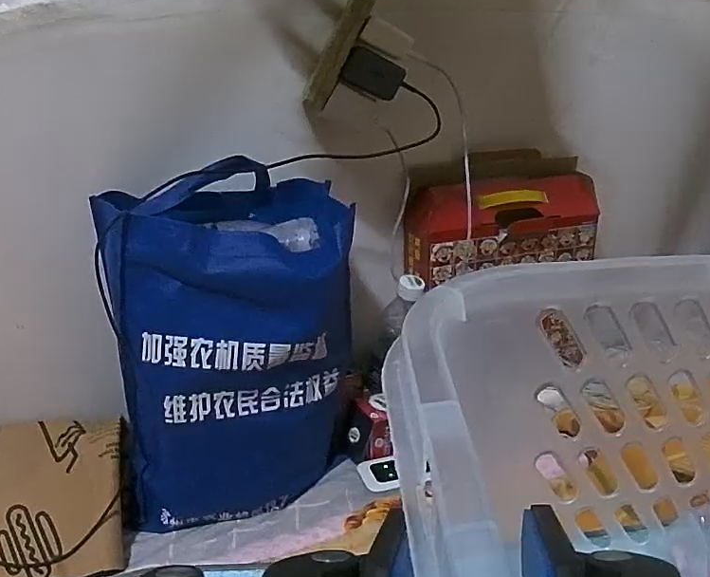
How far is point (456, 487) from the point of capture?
13.9 centimetres

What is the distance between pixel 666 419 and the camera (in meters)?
0.23

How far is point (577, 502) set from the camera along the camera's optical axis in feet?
0.75

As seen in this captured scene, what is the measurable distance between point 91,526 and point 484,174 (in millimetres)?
643

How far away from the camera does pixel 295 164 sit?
81.0 cm

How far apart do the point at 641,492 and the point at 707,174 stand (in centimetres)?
98.8

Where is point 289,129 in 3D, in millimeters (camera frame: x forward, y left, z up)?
(792, 77, 181)

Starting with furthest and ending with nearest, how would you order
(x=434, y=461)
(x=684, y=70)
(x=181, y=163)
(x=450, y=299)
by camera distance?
(x=684, y=70)
(x=181, y=163)
(x=450, y=299)
(x=434, y=461)

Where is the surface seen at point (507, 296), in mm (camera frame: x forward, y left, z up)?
(210, -46, -2)

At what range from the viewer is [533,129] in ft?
3.00

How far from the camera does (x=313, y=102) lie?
0.77m

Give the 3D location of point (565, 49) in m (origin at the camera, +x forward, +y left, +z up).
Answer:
(0.883, -0.271, 0.326)

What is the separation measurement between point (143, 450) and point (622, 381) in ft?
1.98

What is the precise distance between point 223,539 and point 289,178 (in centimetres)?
41.0

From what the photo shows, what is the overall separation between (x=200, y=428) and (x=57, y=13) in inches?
17.92

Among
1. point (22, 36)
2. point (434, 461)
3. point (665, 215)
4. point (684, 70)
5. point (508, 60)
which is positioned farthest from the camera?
point (665, 215)

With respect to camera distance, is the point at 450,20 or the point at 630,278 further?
the point at 450,20

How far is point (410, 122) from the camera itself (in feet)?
2.75

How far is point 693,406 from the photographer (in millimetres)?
228

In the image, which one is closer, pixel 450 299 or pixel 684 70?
pixel 450 299

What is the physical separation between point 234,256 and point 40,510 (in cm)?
36.0

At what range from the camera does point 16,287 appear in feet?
2.40

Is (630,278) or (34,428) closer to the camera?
(630,278)
